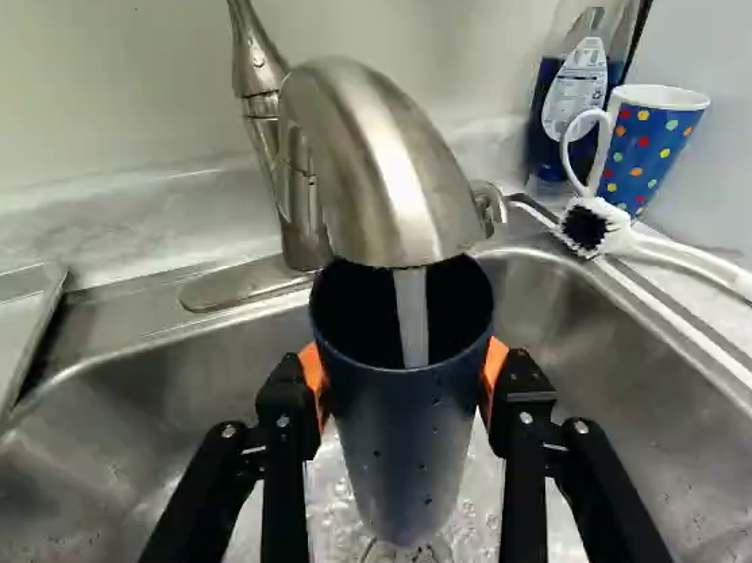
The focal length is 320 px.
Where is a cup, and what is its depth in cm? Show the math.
Location: (651, 120)
Endpoints: (587, 110), (673, 164)
Apparent span = sqrt((673 - 587)^2 + (164 - 110)^2) = 102 px
Physical span: about 10.6 cm
Distance = focal length * physical span / apparent span = 320 * 10.6 / 102 = 33.3 cm
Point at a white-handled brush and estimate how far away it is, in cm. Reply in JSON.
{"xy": [594, 228], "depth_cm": 34.1}
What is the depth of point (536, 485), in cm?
10.0
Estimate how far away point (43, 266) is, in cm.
32.0
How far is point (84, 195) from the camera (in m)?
0.31
